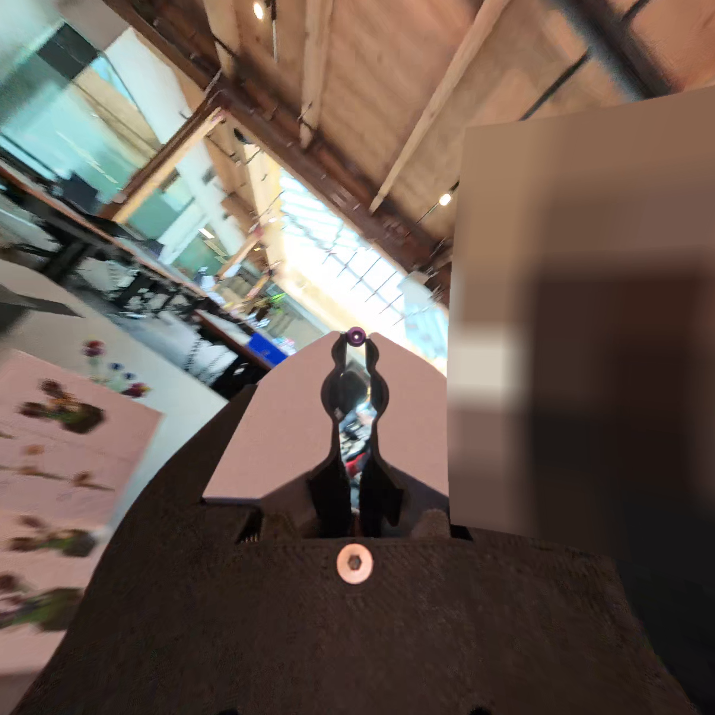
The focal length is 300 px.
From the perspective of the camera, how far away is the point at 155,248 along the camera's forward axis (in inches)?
171.45

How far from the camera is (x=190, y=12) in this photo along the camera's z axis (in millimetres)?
3613

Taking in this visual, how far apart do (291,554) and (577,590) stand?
48 millimetres

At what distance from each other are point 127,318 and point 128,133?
3064mm

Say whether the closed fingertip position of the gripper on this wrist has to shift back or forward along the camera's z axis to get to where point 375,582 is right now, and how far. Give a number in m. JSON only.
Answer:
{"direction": "back", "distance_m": 0.096}

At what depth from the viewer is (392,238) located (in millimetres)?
4401

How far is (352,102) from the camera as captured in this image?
129.73 inches

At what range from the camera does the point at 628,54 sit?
1410 mm

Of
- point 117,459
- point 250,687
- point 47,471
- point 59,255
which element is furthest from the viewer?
point 59,255

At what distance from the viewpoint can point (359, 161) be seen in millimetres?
3987

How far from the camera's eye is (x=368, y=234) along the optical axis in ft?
14.459

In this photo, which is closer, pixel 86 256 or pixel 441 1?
pixel 441 1

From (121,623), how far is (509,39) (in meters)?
3.150

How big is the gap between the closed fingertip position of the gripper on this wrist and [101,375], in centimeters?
50.5

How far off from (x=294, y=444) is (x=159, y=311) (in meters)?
5.393

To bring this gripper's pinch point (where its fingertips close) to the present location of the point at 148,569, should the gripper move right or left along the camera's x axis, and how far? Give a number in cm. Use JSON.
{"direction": "left", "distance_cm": 3.6}

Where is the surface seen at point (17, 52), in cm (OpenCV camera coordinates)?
(-404.8, -362.7, 357.0)

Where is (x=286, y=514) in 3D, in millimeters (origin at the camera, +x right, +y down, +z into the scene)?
(-15, 34, 65)

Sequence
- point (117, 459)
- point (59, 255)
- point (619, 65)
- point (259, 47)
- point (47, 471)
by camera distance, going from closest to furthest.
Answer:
point (47, 471), point (117, 459), point (619, 65), point (59, 255), point (259, 47)

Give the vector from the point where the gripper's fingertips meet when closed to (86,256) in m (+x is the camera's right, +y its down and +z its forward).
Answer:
(-2.421, -0.893, 2.534)

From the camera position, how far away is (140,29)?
12.075ft

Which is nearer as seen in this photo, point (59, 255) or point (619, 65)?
point (619, 65)

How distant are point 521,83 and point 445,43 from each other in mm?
657

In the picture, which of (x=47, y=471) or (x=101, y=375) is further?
(x=101, y=375)

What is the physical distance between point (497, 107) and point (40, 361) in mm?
3273

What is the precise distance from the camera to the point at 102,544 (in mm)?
225

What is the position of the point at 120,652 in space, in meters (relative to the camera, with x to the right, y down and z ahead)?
(-0.032, 0.040, 0.041)
